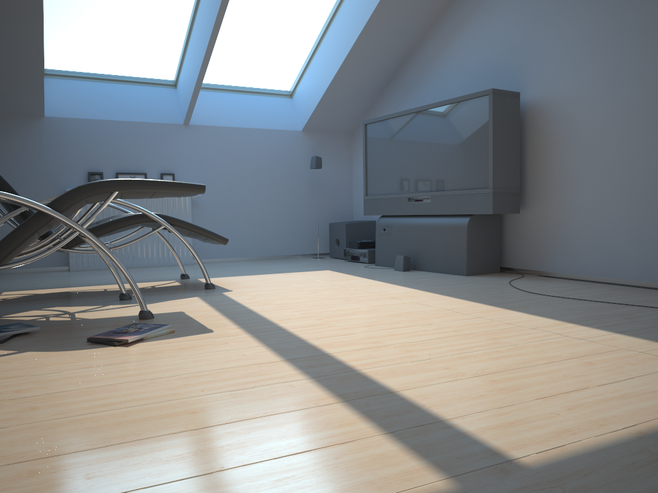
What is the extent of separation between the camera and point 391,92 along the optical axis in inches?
246

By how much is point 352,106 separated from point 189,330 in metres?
4.49

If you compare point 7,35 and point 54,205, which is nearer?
point 54,205

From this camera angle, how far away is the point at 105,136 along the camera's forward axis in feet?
18.8

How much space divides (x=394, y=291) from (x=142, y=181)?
1724 mm

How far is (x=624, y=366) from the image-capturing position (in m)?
1.87

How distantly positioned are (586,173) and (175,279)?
3264mm

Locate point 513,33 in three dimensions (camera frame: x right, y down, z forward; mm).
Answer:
(1501, -1736, 4630)

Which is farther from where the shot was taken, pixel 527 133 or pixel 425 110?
pixel 425 110

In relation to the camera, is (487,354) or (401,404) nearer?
(401,404)

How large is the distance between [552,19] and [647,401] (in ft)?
11.7

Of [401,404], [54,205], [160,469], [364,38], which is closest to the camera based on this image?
[160,469]

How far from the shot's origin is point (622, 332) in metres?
2.38

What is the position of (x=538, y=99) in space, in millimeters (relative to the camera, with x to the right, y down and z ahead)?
(1630, -1141, 4428)

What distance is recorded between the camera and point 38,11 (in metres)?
4.40

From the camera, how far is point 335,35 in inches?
232

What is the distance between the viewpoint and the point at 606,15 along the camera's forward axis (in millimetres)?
3883

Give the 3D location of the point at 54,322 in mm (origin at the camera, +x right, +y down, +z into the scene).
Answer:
(-1364, 379, 2836)

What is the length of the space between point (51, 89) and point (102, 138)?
0.68 meters

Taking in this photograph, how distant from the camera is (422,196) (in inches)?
198

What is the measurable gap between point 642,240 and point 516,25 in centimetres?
202

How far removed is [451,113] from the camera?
470 cm

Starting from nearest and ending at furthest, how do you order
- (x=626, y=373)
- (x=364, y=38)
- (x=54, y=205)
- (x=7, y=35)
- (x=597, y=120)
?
1. (x=626, y=373)
2. (x=54, y=205)
3. (x=597, y=120)
4. (x=7, y=35)
5. (x=364, y=38)
